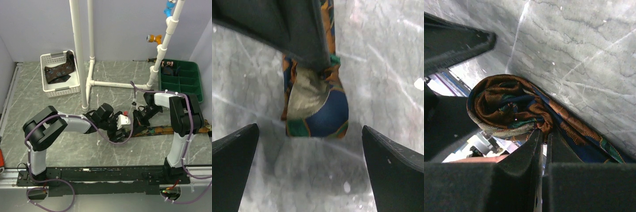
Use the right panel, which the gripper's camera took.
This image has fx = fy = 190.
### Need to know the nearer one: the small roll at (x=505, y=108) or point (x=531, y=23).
point (x=531, y=23)

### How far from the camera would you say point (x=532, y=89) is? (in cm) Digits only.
13.5

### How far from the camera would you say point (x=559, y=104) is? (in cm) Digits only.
12.7

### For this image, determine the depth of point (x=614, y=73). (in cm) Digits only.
7.1

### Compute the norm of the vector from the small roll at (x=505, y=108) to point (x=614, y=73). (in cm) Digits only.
8.4

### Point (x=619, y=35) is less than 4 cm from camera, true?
no

